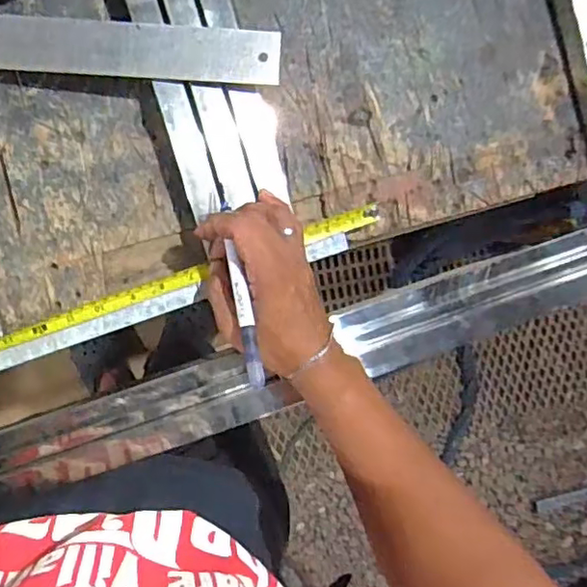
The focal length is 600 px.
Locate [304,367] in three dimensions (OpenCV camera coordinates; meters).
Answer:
(0.004, 0.056, 0.453)

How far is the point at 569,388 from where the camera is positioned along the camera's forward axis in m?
1.59

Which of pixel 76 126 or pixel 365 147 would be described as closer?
pixel 76 126

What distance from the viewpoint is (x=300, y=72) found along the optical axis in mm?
547

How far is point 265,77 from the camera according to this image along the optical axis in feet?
1.61

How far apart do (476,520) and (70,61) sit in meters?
0.44

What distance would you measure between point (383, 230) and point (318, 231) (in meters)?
0.08

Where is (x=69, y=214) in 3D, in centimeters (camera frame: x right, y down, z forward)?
(-19.5, -6.8, 49.2)

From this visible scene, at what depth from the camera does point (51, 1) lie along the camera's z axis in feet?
1.59

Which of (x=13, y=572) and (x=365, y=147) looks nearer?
(x=13, y=572)

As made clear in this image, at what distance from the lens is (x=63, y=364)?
118.6 centimetres

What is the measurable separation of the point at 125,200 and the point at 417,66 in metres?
0.30

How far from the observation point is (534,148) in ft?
2.02

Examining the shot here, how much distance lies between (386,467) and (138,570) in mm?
173

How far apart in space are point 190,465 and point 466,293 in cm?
29.9

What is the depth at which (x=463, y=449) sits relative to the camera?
1.52 metres

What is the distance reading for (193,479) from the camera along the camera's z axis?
54.9 centimetres

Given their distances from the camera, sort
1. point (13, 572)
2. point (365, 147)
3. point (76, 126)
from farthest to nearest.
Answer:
1. point (365, 147)
2. point (76, 126)
3. point (13, 572)

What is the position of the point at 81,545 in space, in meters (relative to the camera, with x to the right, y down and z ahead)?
(-0.131, 0.154, 0.347)

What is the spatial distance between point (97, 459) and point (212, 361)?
0.14m

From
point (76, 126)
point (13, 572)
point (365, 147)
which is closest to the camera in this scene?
point (13, 572)

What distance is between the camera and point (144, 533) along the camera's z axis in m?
0.38
